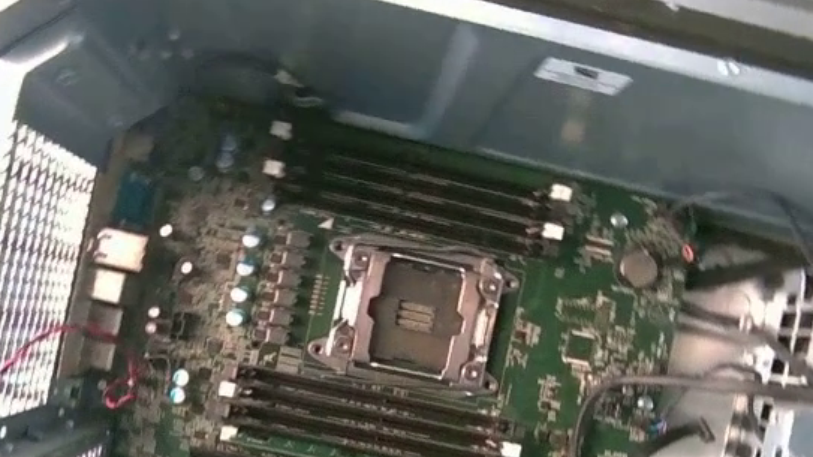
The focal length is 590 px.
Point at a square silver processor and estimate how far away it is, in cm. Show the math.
Pixel: (418, 304)
Edge pixels: (336, 301), (493, 325)
Size in pixels = √((493 − 336)² + (325 − 301)²) = 159 px
Real size ≈ 8.4 cm
Distance = focal length × real size ÷ size in pixels = 590 × 8.4 ÷ 159 = 31.2 cm
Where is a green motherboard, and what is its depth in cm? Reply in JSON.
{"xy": [375, 319], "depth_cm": 31.3}
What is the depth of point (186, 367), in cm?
31.2
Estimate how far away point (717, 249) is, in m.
0.340
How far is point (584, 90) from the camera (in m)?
0.220
